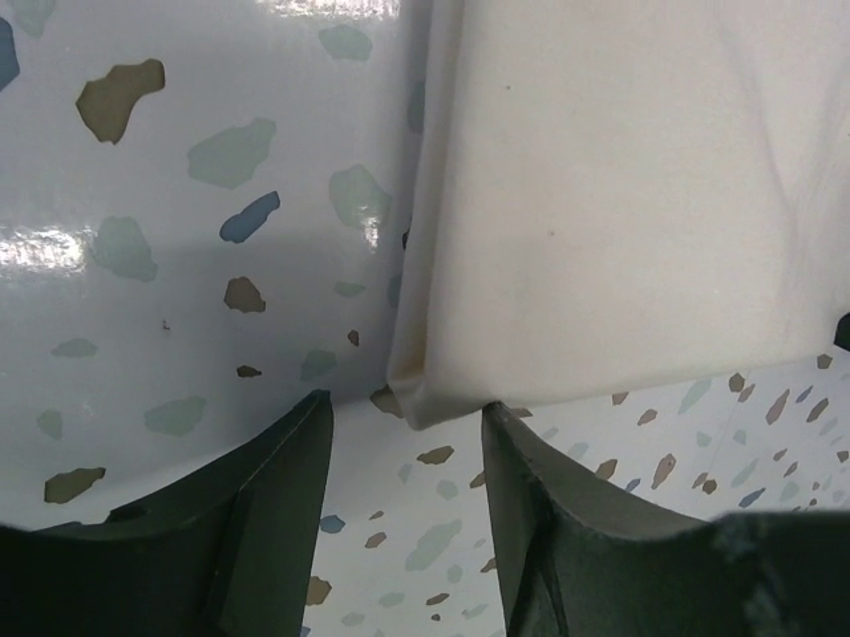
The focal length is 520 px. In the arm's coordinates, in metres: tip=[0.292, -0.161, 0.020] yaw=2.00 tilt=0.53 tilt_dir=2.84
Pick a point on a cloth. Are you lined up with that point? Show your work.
Cloth: pixel (632, 205)
Going straight down, the gripper lands at: (395, 392)
Gap right in the image ≈ 0.073 m
Gap up in the image ≈ 0.052 m
Image right, in the arm's axes = (cos(yaw), sin(yaw)) = (cos(2.00), sin(2.00)) = (-0.416, 0.909)
Image up, in the arm's axes = (-sin(yaw), cos(yaw)) = (-0.909, -0.416)
Move = gap right × image right + gap up × image up = 0.073 × (-0.416, 0.909) + 0.052 × (-0.909, -0.416) = (-0.078, 0.045) m
Goal = tip + move = (0.292, -0.161) + (-0.078, 0.045) = (0.214, -0.116) m
Distance to move = √((-0.078)² + 0.045²) = 0.090 m
Lined up (within 0.02 m)? 0.090 ≥ 0.02, so no
